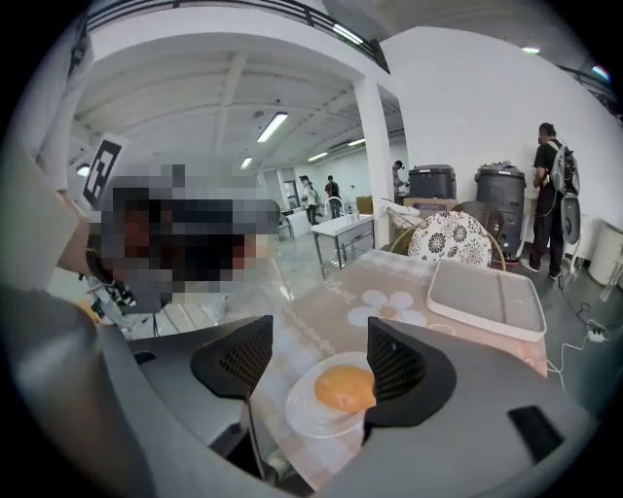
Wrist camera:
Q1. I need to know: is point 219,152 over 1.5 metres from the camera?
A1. yes

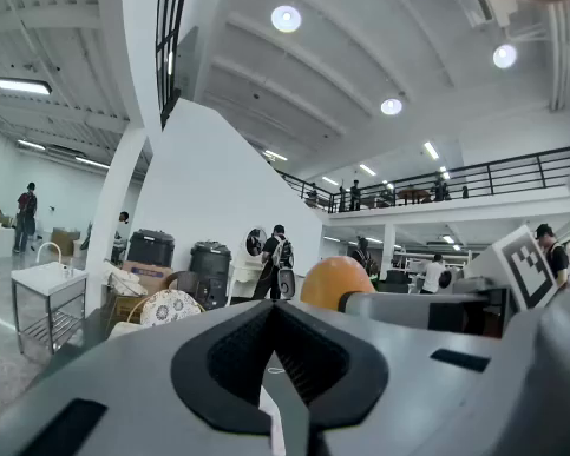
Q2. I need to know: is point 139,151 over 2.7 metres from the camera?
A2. no

